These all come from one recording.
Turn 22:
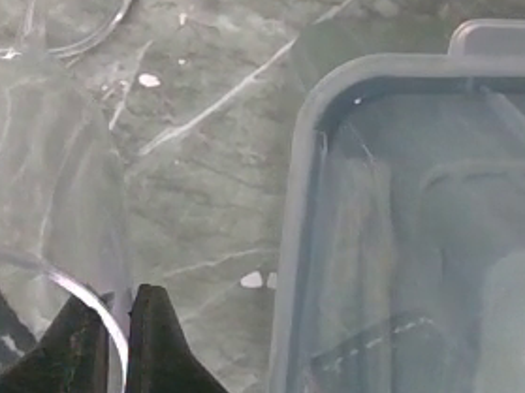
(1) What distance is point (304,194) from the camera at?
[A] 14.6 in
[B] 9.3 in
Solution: [B]
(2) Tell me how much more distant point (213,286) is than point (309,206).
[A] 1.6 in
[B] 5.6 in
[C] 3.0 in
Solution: [B]
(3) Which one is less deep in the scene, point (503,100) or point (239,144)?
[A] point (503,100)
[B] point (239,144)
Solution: [A]
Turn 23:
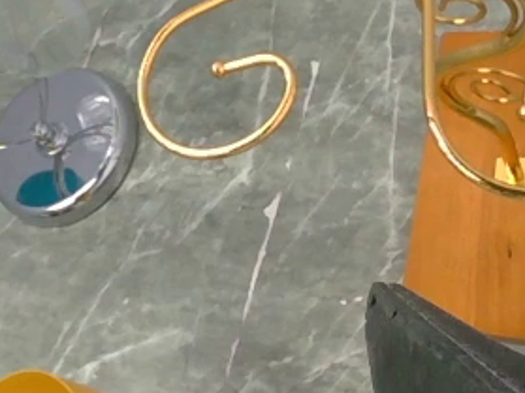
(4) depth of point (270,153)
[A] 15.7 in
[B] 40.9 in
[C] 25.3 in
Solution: [C]
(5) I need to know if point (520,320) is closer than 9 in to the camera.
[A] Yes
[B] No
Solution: [B]
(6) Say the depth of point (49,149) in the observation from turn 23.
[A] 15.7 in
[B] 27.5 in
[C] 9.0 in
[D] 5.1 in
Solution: [B]
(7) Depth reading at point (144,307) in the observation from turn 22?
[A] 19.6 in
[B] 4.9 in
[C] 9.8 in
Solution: [B]
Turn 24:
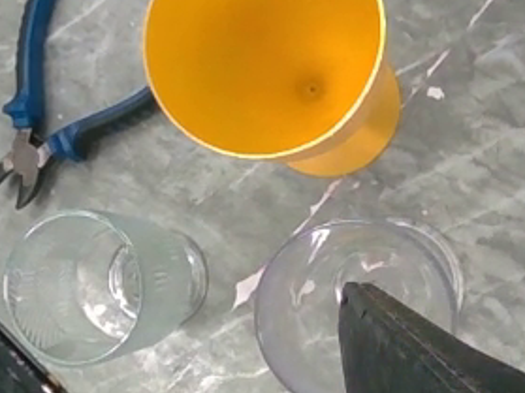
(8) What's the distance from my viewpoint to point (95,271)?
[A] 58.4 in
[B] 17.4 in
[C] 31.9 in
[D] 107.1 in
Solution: [B]
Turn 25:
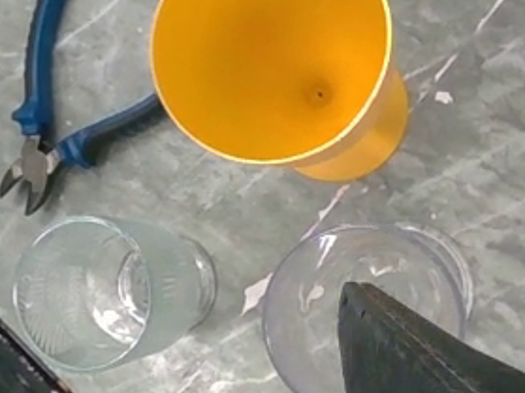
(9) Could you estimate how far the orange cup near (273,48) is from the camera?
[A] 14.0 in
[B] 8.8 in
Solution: [A]
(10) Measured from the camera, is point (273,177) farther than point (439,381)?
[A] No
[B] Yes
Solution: [B]
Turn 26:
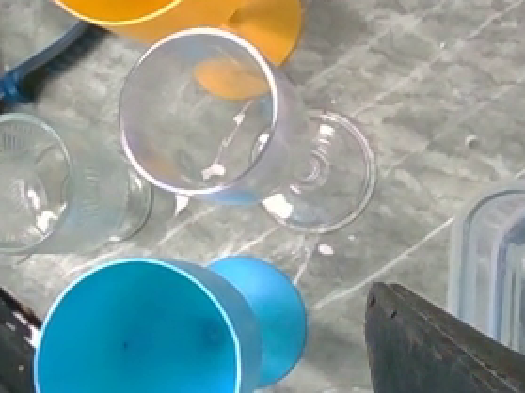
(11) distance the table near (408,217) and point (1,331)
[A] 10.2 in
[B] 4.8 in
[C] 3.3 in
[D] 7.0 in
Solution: [A]
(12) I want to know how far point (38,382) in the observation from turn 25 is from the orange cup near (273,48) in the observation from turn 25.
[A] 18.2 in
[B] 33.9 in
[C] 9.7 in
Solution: [C]
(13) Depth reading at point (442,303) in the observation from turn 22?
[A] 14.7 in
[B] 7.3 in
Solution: [B]
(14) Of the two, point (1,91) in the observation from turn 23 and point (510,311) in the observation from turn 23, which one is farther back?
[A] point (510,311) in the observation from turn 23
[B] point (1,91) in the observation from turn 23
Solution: [B]
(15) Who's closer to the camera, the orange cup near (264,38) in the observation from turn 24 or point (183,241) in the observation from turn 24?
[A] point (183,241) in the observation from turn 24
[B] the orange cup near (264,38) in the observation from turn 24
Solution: [B]
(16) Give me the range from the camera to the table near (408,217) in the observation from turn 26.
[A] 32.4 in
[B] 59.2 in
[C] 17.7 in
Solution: [C]
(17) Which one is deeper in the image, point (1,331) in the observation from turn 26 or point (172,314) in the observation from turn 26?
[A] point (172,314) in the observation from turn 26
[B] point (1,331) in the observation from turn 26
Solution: [B]
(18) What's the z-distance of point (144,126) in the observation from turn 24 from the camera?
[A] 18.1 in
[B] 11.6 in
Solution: [A]
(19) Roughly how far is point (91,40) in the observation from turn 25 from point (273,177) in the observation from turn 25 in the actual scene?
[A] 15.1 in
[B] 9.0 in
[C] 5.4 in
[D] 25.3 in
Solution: [C]
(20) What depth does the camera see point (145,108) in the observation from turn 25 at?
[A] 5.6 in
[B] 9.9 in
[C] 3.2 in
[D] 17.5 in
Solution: [D]
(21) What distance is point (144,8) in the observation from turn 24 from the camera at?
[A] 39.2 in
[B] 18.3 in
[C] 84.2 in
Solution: [B]
